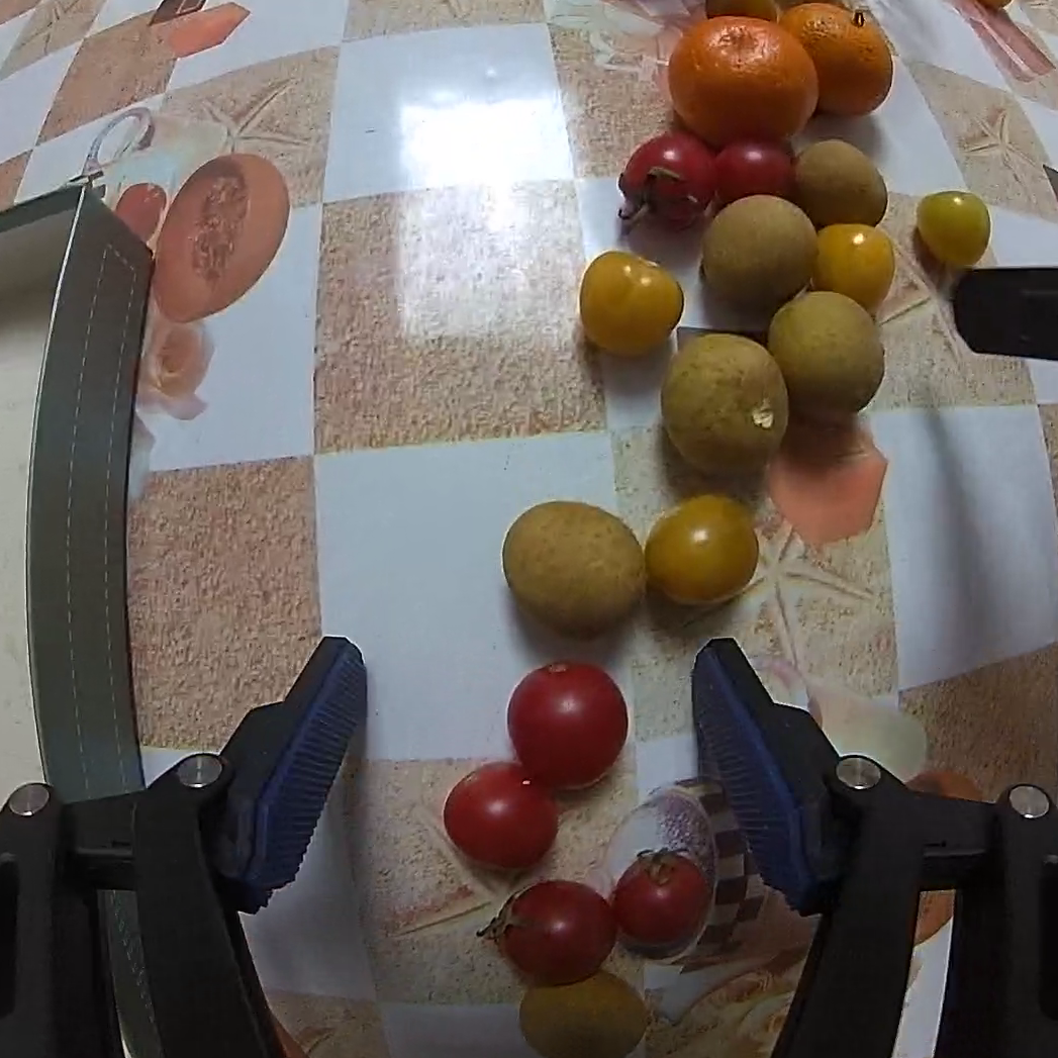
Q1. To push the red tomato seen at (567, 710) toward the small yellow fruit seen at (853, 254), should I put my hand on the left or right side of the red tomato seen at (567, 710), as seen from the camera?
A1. left

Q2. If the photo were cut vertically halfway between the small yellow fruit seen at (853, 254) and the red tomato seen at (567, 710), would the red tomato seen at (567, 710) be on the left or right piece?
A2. left

